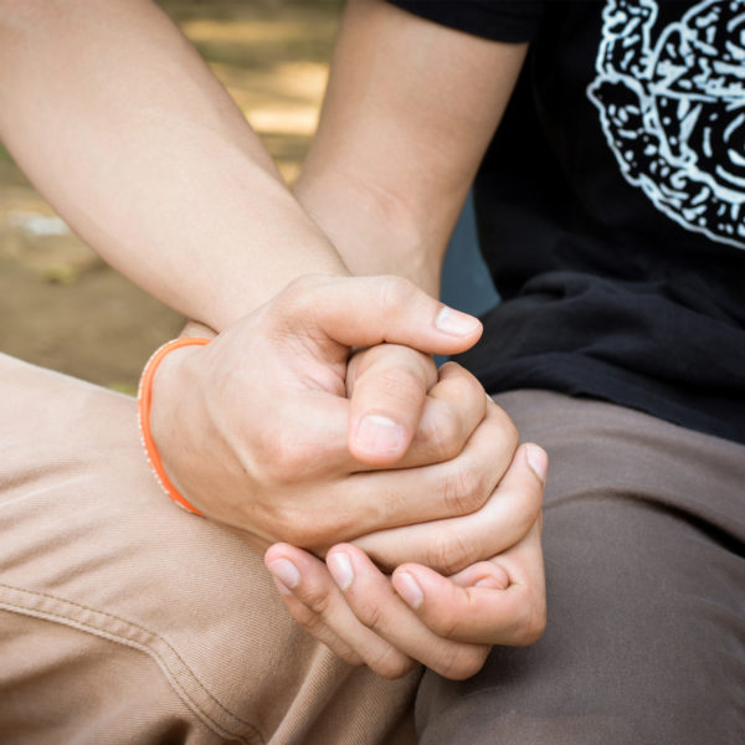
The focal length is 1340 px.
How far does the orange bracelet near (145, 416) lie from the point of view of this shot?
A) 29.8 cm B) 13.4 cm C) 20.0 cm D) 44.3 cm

D

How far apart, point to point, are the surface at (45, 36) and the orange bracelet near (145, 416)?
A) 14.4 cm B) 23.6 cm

A

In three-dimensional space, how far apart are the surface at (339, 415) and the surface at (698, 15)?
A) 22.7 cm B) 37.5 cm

A

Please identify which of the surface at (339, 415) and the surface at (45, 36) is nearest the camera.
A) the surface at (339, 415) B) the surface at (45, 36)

A

